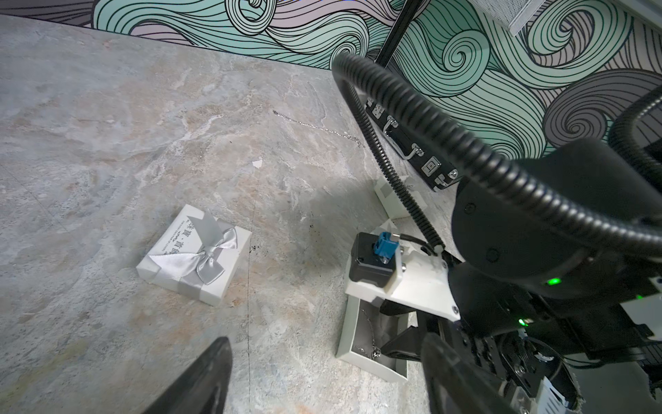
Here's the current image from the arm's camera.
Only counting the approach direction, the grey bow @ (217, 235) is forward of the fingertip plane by 5 in.
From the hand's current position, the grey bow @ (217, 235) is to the left.
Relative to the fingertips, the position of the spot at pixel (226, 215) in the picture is higher.
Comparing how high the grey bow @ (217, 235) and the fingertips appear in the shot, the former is higher.
